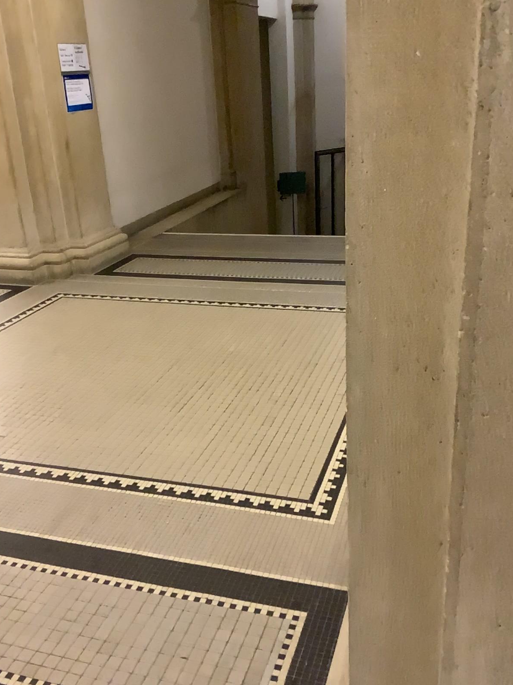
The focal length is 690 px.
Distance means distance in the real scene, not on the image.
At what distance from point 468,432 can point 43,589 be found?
175cm

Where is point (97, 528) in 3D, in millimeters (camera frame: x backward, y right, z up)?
(-2522, -584, -684)

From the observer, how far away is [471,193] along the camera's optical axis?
0.85 meters

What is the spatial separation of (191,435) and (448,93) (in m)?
2.38

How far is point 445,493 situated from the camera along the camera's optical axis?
104cm

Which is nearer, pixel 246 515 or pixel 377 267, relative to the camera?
pixel 377 267

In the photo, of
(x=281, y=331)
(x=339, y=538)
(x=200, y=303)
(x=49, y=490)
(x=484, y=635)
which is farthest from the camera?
(x=200, y=303)

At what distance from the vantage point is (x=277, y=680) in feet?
6.05

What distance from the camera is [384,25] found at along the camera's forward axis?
974mm

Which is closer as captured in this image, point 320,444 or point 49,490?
point 49,490

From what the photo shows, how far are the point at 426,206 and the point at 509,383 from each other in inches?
11.9

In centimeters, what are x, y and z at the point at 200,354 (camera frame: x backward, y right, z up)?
(-404, -33, -7)

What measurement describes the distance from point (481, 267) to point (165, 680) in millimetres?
1515

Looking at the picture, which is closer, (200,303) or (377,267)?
(377,267)

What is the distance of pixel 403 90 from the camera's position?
99 cm

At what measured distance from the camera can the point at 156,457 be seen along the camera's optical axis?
2974 millimetres

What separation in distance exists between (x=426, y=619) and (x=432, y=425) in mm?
413

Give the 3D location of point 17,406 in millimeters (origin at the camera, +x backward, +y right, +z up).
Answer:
(-3525, -1231, -328)

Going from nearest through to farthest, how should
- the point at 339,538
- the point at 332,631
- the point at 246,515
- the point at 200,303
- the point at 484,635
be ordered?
1. the point at 484,635
2. the point at 332,631
3. the point at 339,538
4. the point at 246,515
5. the point at 200,303

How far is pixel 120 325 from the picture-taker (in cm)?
458

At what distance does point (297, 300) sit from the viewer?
192 inches

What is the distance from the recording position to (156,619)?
6.84ft

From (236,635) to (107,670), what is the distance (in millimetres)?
373
